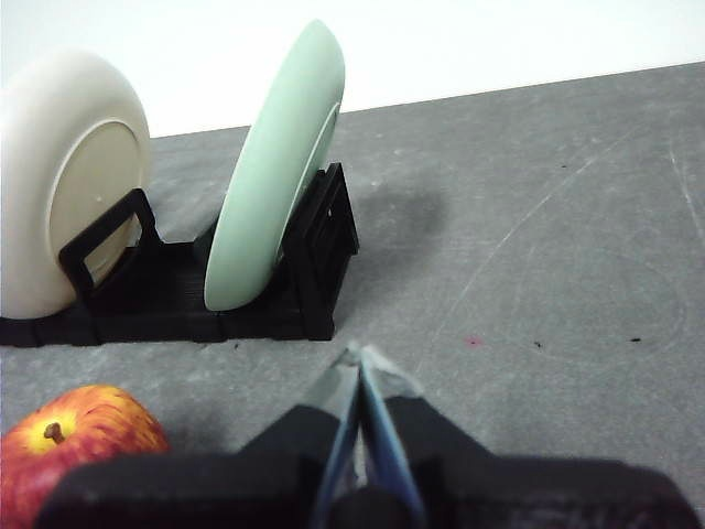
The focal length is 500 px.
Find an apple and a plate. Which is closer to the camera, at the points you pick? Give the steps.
Apple: at (94, 423), depth: about 21.0 cm
Plate: at (284, 148), depth: about 25.0 cm
Comparison: 21.0 < 25.0
Closer: apple
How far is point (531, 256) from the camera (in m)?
0.366
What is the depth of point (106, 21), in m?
0.745
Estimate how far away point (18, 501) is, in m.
0.191
